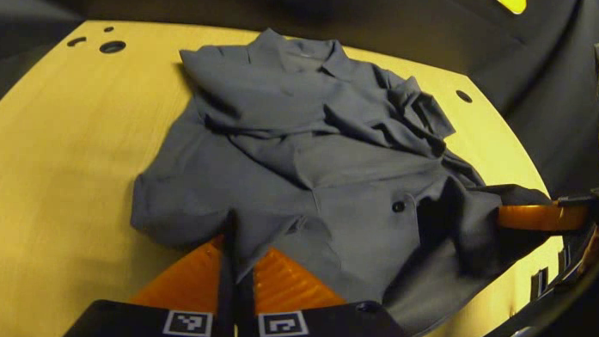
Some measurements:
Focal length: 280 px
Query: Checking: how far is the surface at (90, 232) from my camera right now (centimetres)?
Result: 21.1
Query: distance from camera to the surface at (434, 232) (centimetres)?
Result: 30.9
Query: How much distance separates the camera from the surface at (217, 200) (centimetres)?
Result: 27.8
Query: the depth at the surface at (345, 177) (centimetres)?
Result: 32.9
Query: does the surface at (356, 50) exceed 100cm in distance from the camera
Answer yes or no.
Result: No.
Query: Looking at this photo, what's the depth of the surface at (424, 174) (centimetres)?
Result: 36.6
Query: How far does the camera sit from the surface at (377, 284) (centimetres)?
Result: 26.9
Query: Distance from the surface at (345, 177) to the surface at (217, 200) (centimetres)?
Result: 15.1
